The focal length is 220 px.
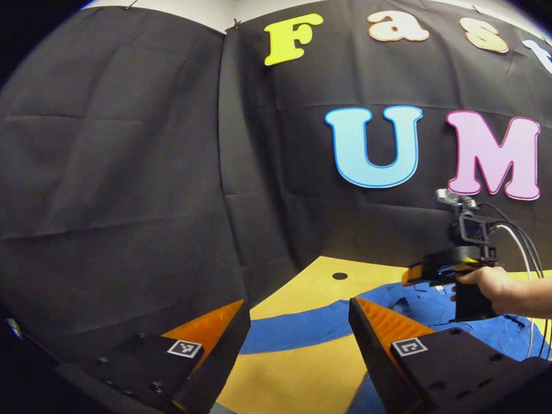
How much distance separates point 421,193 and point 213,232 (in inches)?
30.51

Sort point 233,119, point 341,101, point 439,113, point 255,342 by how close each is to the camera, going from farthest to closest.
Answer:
point 233,119 > point 341,101 > point 439,113 > point 255,342

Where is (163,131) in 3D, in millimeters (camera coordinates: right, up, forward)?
(-396, 293, 652)

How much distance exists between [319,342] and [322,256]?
0.485 m

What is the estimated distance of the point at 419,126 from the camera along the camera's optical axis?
539 mm

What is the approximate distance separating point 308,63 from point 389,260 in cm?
92.9

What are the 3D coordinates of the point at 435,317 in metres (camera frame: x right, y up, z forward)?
(0.373, -0.305, 0.357)

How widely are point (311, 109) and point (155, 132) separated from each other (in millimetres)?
565

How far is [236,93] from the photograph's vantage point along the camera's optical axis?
829 millimetres

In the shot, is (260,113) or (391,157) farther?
(260,113)

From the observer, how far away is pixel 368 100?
60.3 centimetres

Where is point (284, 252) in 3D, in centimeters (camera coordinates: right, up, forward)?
(4.0, -24.3, 102.4)

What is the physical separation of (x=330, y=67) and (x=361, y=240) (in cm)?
75.9

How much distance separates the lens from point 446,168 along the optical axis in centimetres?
52.9

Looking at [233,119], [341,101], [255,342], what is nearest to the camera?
[255,342]

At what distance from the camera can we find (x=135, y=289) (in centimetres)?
58.9

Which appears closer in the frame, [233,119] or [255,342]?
[255,342]

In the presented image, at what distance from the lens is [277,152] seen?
877 mm

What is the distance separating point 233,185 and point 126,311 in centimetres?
70.9

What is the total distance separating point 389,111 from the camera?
0.576 meters

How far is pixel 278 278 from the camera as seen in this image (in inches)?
41.72

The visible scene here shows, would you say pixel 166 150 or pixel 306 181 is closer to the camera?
pixel 166 150

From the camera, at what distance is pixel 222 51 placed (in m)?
0.748
